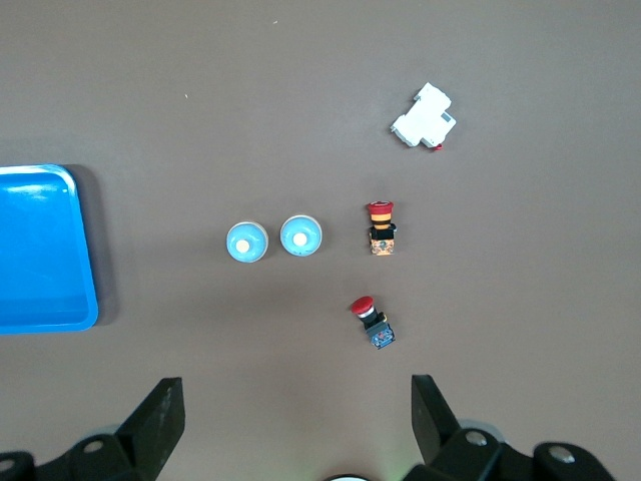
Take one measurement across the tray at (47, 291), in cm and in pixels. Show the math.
Real span ≈ 26.2 cm
Edges: (43, 165), (49, 332)
Span in the image = √((49 - 43)² + (332 - 165)²) = 167 px
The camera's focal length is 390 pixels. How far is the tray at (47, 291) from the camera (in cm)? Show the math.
Distance from the camera = focal length × real span / span in the image = 390 × 26.2 / 167 = 61.2 cm
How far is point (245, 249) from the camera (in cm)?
56.7
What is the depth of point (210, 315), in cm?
63.5
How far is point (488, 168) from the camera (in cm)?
57.3
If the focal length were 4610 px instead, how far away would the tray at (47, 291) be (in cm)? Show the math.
Distance from the camera = focal length × real span / span in the image = 4610 × 26.2 / 167 = 723.2 cm
